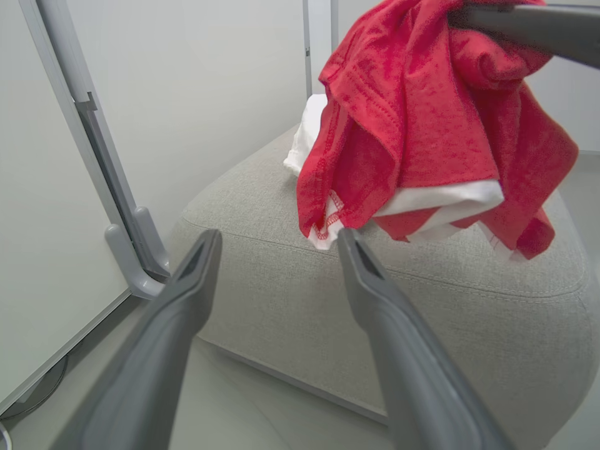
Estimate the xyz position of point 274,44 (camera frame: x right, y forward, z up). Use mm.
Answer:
(-95, 1097, 667)

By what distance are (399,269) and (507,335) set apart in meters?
0.110

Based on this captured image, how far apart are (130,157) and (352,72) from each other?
0.635 m

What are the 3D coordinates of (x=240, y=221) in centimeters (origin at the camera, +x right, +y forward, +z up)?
(-8.0, 41.4, 0.5)

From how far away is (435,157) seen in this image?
0.153m

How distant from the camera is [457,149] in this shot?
0.487ft

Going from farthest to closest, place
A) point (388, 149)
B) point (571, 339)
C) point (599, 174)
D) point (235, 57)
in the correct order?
point (599, 174)
point (235, 57)
point (571, 339)
point (388, 149)

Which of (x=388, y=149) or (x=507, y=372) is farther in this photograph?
(x=507, y=372)

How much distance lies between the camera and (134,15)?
1.931 feet

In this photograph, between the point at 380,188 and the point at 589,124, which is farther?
the point at 589,124

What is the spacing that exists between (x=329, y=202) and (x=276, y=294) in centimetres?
21.1

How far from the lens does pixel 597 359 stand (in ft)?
0.938

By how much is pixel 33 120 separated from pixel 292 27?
1045 mm

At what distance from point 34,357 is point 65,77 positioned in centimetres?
51.4

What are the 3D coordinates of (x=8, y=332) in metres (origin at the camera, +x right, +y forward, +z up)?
(-0.495, 0.484, -0.184)

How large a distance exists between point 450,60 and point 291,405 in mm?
570

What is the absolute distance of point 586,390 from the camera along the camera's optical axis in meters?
0.294

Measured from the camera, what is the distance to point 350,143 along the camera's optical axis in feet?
0.602

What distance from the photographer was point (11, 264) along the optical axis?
0.474m

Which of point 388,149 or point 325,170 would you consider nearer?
point 388,149

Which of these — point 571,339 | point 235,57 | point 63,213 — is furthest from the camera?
point 235,57

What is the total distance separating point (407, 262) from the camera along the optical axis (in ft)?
1.056

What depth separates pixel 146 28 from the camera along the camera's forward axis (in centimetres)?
61.9
